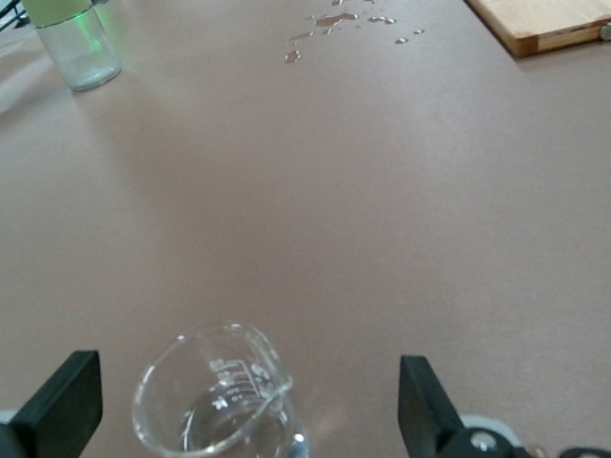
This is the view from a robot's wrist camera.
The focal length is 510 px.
For the fingertips to meet the wooden cutting board at (539,13), what sideways, vertical and forward/back shift is required?
1: left: 215 mm, down: 164 mm, forward: 263 mm
2: right: 215 mm, up: 164 mm, forward: 263 mm
3: left: 215 mm, up: 164 mm, forward: 263 mm
4: right: 215 mm, down: 164 mm, forward: 263 mm
Answer: 2: right: 215 mm, up: 164 mm, forward: 263 mm
How far apart sideways are the gripper tips and the cup at (211,411), and in what direction?
1: left: 20 mm
2: right: 20 mm
Answer: 1: left: 20 mm
After going 61 mm forward, am I still short of the cup at (211,411)?
1: No
2: Yes
Answer: 1: No
